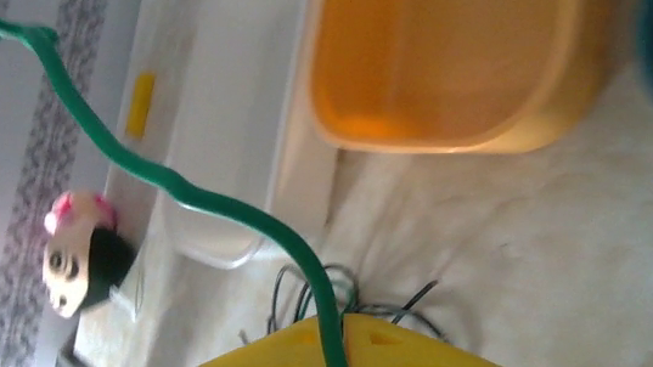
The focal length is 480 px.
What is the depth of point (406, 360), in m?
0.072
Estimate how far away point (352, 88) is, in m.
0.315
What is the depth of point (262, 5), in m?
0.446
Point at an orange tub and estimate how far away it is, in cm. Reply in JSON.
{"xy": [456, 20], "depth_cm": 30.5}
